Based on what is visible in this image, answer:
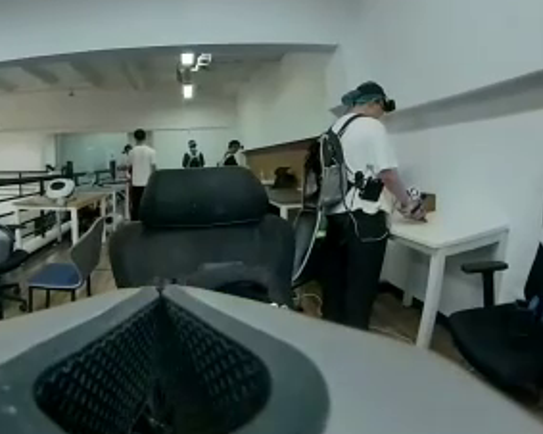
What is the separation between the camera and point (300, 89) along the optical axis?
3764mm

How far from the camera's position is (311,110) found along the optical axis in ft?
11.686

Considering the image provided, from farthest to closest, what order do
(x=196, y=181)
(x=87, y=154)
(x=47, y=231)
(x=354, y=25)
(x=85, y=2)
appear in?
(x=87, y=154), (x=47, y=231), (x=354, y=25), (x=85, y=2), (x=196, y=181)

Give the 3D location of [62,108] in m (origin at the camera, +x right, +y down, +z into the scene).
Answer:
(-3.541, -1.802, 3.854)

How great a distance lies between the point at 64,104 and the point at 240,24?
3.786 meters

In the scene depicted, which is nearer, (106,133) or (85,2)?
(85,2)

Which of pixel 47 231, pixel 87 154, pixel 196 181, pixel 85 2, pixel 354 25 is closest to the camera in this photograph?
pixel 196 181

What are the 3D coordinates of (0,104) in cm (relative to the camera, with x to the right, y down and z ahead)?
(-466.4, -182.6, 332.0)

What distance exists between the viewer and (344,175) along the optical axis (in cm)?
166.5

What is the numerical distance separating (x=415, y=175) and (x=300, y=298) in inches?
53.18

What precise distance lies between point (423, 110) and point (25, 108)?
561.9cm

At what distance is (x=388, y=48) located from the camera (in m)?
2.049

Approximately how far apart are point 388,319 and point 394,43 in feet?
6.556

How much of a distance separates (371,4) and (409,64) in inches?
25.61

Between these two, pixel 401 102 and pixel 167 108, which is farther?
pixel 167 108

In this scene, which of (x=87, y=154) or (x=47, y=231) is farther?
(x=87, y=154)

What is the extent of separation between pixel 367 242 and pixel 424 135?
0.986 m

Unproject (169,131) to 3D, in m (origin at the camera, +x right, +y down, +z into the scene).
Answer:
(-1.755, -1.502, 4.788)

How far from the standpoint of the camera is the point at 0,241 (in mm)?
118

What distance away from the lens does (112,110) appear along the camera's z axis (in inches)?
168.30

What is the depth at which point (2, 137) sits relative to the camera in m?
3.443

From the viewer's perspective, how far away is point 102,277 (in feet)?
8.765

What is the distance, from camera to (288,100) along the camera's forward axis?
162.91 inches
